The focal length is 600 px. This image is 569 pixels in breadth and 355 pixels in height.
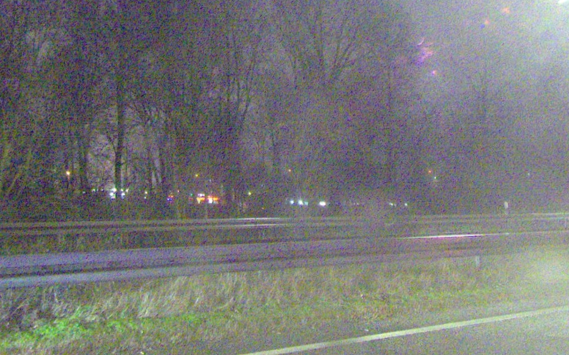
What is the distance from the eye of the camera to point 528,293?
803 cm

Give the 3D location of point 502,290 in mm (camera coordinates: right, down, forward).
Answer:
(2871, 1440, 8136)

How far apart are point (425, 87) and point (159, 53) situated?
25310mm

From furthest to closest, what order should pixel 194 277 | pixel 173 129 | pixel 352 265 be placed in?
pixel 173 129, pixel 352 265, pixel 194 277

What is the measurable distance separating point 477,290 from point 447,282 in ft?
1.62

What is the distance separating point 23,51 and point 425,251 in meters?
18.3

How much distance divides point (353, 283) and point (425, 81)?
3611 cm

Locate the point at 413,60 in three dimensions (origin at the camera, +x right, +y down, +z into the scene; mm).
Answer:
(8483, -7508, 40518)

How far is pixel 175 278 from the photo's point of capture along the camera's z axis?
22.1 feet

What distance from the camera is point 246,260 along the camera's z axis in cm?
682

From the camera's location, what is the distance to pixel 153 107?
79.1 feet

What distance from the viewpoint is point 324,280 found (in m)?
7.58

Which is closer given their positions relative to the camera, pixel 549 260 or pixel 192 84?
pixel 549 260

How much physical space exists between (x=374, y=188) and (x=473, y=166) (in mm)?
19605

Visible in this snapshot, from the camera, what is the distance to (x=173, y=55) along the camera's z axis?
2356 centimetres

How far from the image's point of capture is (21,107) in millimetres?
21976

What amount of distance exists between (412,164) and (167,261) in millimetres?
48519

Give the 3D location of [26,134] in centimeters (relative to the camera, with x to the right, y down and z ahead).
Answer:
(-804, -129, 1830)

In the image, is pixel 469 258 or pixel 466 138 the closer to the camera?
pixel 469 258

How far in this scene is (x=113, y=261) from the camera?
6.05 meters

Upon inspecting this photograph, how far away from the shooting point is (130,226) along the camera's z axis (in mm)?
16321

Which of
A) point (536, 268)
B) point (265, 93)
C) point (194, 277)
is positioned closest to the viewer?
point (194, 277)

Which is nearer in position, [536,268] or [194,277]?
[194,277]
